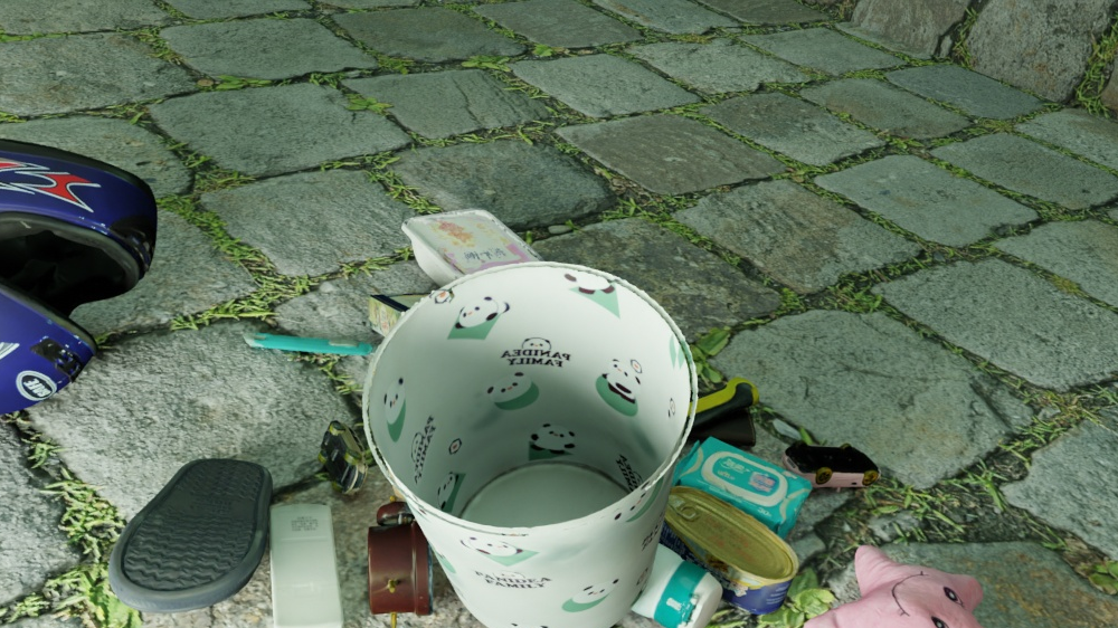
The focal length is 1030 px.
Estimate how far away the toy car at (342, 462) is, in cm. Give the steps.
Edges: (328, 425), (359, 489)
True size ≈ 7.0 cm
Apparent size = √((359 - 328)² + (489 - 425)²) = 71 px
Depth = focal length × true size / apparent size = 1030 × 7.0 / 71 = 101.5 cm
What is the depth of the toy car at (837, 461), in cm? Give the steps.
Edges: (783, 462), (878, 469)
True size ≈ 10.4 cm
Apparent size = √((878 - 783)² + (469 - 462)²) = 95 px
Depth = focal length × true size / apparent size = 1030 × 10.4 / 95 = 112.8 cm
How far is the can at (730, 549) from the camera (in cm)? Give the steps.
Edges: (667, 505), (787, 592)
True size ≈ 14.1 cm
Apparent size = √((787 - 667)² + (592 - 505)²) = 148 px
Depth = focal length × true size / apparent size = 1030 × 14.1 / 148 = 98.1 cm
